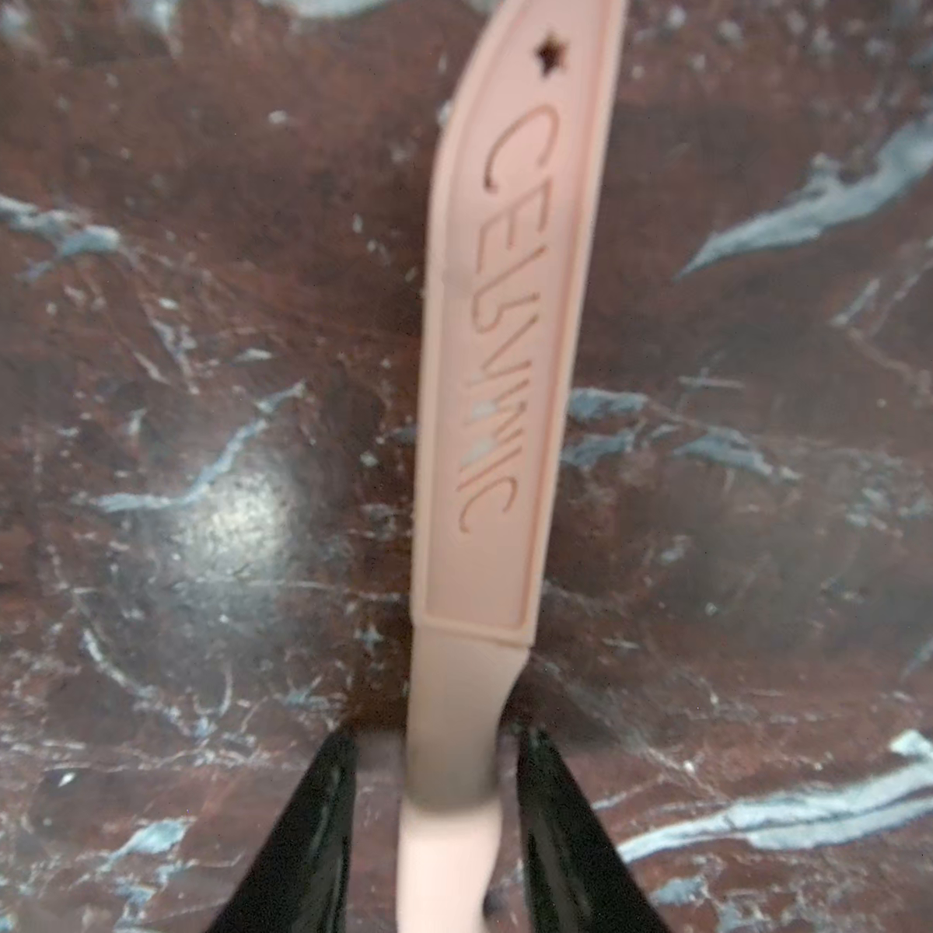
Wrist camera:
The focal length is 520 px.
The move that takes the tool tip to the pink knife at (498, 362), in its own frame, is 0.01 metres to the right, 0.07 metres up and 0.00 metres forward.
